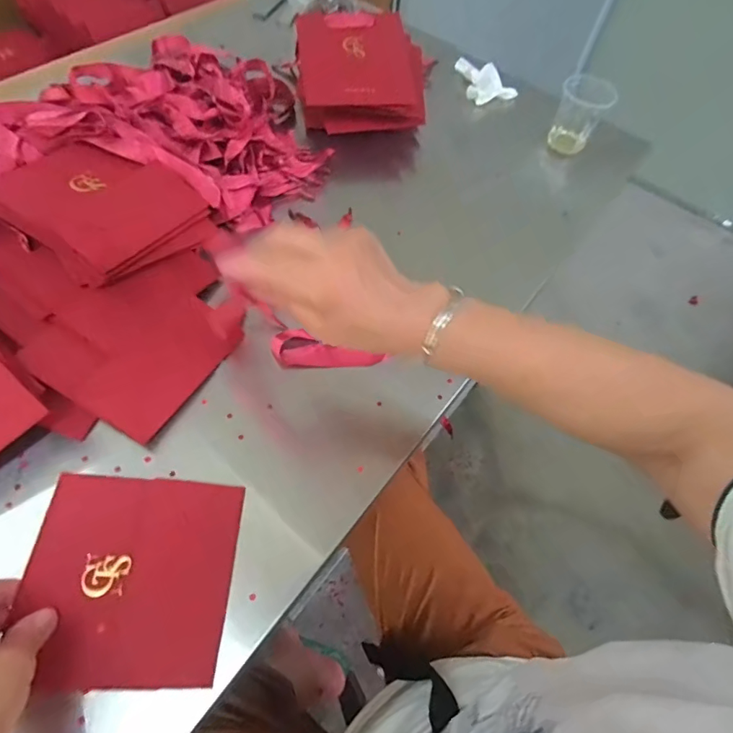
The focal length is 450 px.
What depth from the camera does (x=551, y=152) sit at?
0.67 meters

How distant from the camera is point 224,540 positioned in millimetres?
360

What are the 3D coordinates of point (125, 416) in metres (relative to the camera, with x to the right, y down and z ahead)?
(-0.210, 0.044, 0.395)

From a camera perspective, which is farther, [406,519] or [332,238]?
[406,519]

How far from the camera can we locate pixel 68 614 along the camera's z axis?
1.037ft

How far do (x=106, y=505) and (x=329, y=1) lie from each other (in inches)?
31.46

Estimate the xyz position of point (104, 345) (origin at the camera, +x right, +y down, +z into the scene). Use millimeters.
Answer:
(-233, -18, 405)

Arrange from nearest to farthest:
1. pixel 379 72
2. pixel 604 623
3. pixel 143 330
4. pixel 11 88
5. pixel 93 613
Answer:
pixel 93 613 < pixel 143 330 < pixel 379 72 < pixel 11 88 < pixel 604 623

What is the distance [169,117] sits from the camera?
53.1 centimetres

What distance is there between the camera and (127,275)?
0.43 metres

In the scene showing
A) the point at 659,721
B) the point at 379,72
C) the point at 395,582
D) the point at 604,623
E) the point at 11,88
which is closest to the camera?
the point at 659,721

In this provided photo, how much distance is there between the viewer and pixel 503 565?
1160mm

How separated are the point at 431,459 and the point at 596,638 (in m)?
0.55

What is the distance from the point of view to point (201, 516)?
0.36 m

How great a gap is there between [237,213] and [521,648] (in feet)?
1.80

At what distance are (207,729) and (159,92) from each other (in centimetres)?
70.0

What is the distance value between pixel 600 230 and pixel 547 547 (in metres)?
1.22

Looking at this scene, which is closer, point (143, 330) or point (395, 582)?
point (143, 330)

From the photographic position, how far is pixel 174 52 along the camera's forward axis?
67.0cm

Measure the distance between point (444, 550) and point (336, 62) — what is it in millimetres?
611

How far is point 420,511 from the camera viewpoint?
528 millimetres

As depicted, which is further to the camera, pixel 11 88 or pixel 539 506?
pixel 539 506

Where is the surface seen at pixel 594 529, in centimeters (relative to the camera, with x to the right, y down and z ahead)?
(56.4, 40.3, 112.0)
